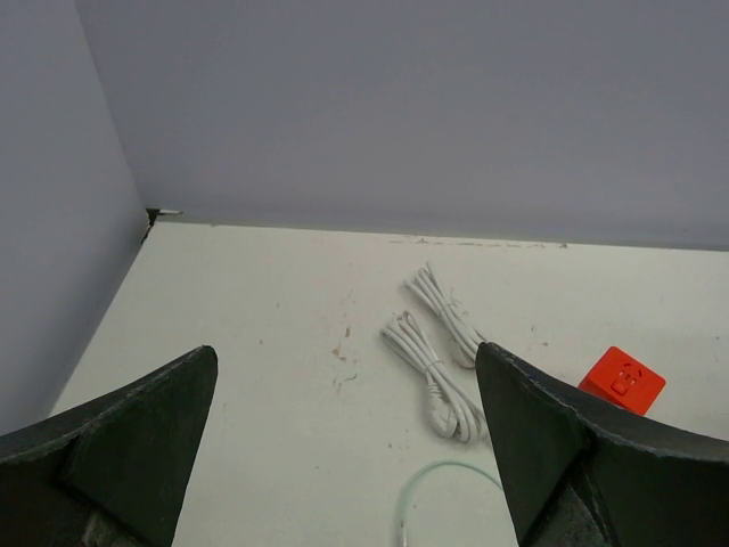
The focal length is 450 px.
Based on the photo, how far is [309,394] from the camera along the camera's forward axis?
49.8 cm

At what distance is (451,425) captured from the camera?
0.45 metres

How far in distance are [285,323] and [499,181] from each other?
384 mm

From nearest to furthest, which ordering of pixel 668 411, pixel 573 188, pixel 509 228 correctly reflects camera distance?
pixel 668 411 < pixel 573 188 < pixel 509 228

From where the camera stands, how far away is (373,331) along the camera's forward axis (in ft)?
1.86

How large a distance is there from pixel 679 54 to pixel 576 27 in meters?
0.14

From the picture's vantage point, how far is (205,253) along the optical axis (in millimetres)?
648

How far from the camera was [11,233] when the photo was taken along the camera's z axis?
44.2 centimetres

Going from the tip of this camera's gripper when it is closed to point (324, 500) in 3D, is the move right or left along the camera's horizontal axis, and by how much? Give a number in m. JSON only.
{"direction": "left", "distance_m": 0.037}

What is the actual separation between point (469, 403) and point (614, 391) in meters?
0.14

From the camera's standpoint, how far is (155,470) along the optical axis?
10.3 centimetres

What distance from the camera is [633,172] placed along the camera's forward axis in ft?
2.18

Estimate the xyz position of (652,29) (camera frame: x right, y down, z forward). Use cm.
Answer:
(33.6, -29.7, 52.6)

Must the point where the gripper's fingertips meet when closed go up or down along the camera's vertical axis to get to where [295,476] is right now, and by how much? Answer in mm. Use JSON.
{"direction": "down", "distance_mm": 171}

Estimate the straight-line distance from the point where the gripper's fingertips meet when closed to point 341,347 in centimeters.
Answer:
40.5

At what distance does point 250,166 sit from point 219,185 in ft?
0.21

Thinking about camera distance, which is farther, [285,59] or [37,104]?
[285,59]

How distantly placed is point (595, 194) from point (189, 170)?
62.7cm

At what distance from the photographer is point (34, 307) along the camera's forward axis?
0.48 metres

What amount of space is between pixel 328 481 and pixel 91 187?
0.47m

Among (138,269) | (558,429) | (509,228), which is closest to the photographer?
(558,429)

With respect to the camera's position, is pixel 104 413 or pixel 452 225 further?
pixel 452 225

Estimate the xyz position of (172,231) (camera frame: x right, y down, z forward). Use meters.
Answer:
(-0.306, -0.070, 0.679)

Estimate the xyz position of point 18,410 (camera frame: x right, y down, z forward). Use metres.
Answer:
(-0.373, 0.141, 0.464)

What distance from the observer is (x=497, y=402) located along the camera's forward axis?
0.413 ft

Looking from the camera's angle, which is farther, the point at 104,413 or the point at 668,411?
the point at 668,411

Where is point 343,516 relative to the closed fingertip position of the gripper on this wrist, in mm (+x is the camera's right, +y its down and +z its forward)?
(-18, 198, 262)
